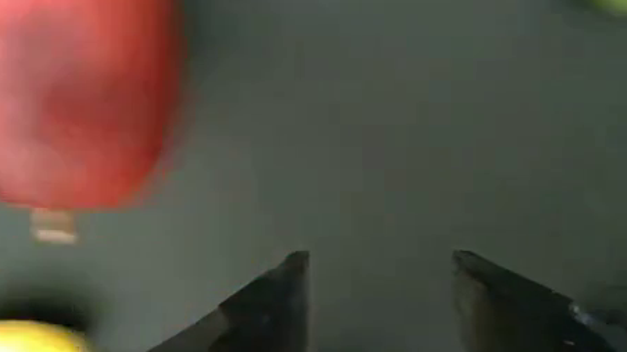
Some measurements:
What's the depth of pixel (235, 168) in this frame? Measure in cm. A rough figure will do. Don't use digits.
Twenty-two centimetres.

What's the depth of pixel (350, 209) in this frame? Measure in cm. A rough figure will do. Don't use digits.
Twenty-five centimetres.

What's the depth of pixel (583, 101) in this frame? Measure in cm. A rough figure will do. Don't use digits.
Twenty-six centimetres.

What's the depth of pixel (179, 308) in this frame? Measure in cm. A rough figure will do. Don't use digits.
Twenty-five centimetres.

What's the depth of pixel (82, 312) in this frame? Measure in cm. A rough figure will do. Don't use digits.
Twenty-four centimetres.

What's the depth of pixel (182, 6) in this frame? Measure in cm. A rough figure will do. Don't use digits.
Eighteen centimetres.

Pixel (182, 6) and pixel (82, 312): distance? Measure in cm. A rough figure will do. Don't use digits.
Sixteen centimetres.

